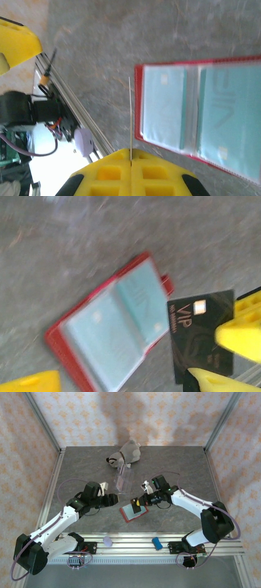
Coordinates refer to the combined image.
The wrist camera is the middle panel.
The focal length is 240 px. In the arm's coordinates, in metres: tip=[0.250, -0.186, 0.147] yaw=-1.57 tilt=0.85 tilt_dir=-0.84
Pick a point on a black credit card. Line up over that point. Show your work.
Black credit card: pixel (200, 332)
Spot straight below the gripper: (19, 345)
Error right in the image ≈ 0.112 m
Error up in the image ≈ 0.010 m
Image right, in the arm's axes = (cos(yaw), sin(yaw)) = (cos(-1.57), sin(-1.57)) = (0.001, -1.000)
Image up, in the arm's axes = (-sin(yaw), cos(yaw)) = (1.000, 0.001)
Move = error right × image right + error up × image up = 0.112 × (0.001, -1.000) + 0.010 × (1.000, 0.001) = (0.010, -0.112) m
Target = tip + move = (0.250, -0.186) + (0.010, -0.112) = (0.260, -0.298) m
Distance to move = √(0.010² + (-0.112)²) = 0.112 m
Lined up to begin with (within 0.02 m)? 0.112 ≥ 0.02, so no
